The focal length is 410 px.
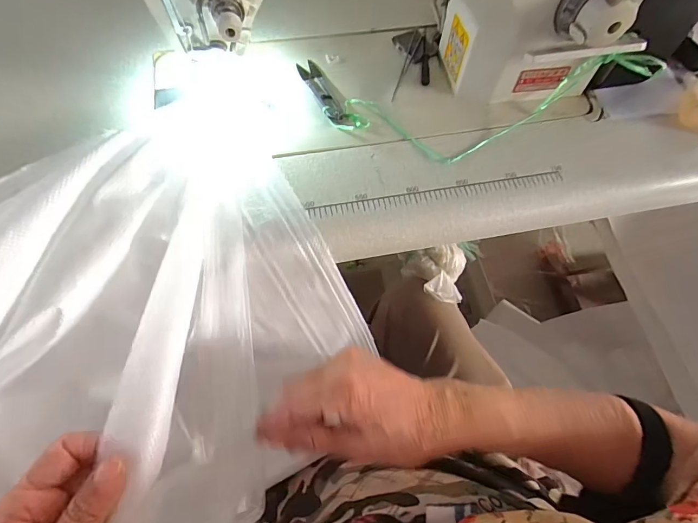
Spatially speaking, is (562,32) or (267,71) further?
(267,71)

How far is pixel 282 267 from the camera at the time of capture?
36.7 cm

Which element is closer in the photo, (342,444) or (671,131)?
(342,444)

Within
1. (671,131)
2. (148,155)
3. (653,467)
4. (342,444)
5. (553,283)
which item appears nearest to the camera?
(342,444)

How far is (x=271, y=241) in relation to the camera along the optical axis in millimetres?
356

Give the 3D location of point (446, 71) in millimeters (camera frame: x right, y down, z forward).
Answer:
(107, -209, 448)

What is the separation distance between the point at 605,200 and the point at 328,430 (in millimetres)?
337

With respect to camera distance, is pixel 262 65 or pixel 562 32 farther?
pixel 262 65

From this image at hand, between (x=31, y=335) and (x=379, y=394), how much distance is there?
22.5cm

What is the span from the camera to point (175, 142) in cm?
36.1

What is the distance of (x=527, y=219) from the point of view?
0.388 meters

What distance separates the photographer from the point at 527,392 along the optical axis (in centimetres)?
29.6

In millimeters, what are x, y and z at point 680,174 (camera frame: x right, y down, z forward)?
(328, -86, 400)

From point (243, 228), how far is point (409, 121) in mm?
202

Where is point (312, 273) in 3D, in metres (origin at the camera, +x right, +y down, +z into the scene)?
(-0.033, 0.011, 0.374)

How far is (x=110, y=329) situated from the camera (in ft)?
1.046

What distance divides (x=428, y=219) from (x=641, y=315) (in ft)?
1.265

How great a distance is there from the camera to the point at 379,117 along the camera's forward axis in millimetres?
419

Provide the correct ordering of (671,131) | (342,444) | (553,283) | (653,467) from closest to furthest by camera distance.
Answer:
(342,444), (653,467), (671,131), (553,283)

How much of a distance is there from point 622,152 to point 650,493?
1.009ft

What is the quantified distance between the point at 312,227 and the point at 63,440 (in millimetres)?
224

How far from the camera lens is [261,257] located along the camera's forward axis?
359 millimetres

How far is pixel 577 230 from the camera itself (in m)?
0.995
